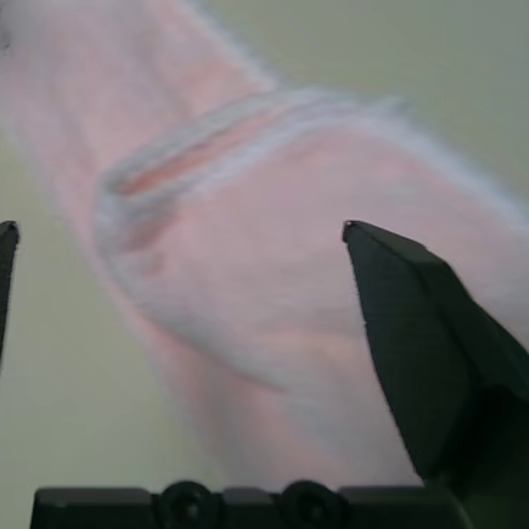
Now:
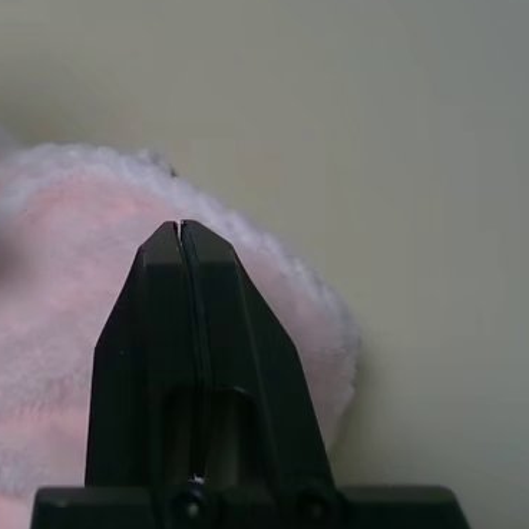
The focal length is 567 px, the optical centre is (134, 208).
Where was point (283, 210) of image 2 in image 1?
out of view
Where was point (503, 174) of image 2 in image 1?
out of view
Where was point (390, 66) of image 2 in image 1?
out of view
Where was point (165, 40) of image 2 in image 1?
out of view
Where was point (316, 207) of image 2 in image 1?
out of view
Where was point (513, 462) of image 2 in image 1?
out of view
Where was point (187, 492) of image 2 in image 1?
on the gripper
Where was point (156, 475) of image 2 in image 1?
on the gripper
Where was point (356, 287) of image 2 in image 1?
out of view
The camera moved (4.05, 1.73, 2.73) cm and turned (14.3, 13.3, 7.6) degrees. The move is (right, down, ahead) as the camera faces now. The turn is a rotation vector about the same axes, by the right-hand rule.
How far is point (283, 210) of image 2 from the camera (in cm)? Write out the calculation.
Match in image 1: out of view, so can't triangulate
Estimated depth ~ 20.6 cm
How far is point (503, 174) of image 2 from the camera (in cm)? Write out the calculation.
Match in image 1: out of view, so can't triangulate
Estimated depth ~ 19.8 cm
